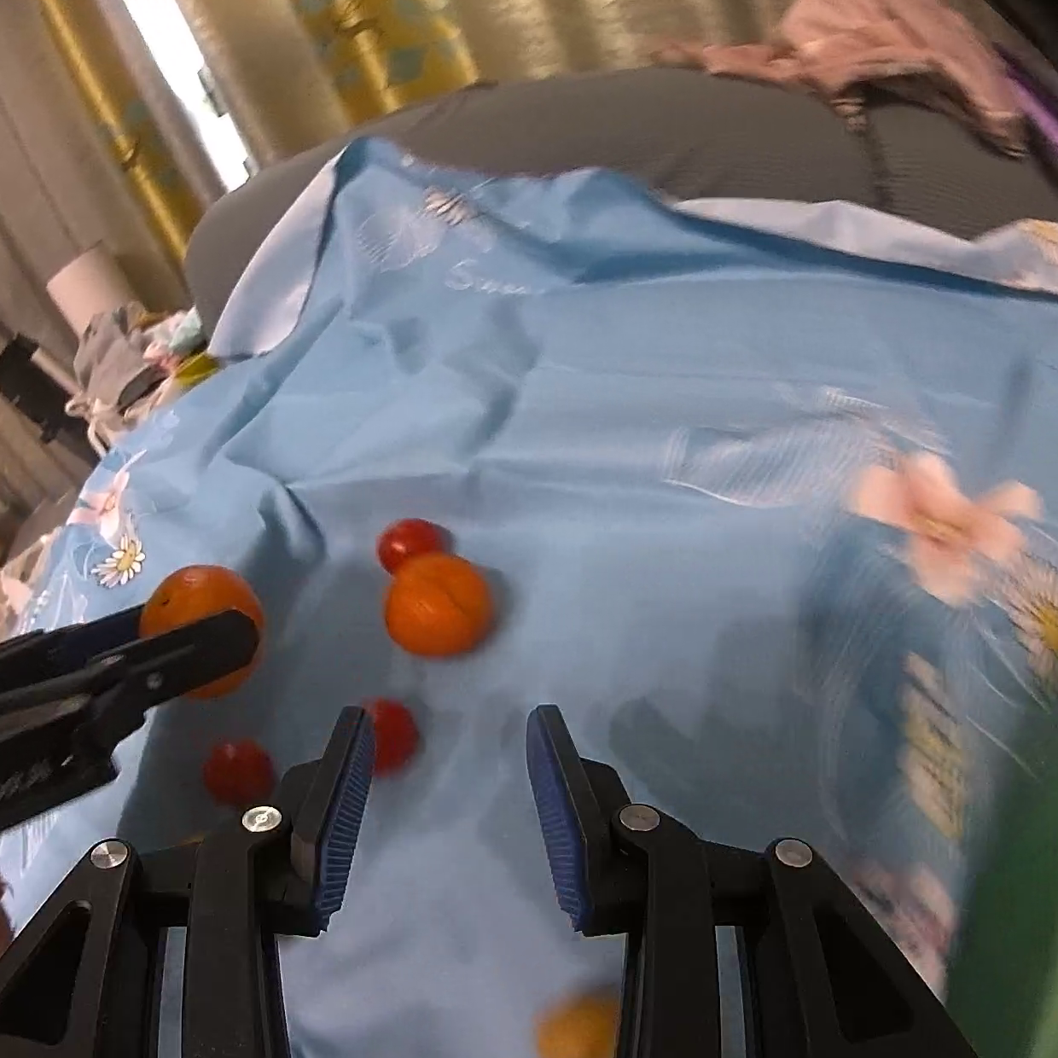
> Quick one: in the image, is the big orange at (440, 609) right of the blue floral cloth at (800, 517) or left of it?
left
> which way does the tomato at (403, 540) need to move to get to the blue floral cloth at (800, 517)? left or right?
right
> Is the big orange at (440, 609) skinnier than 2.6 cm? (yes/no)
no
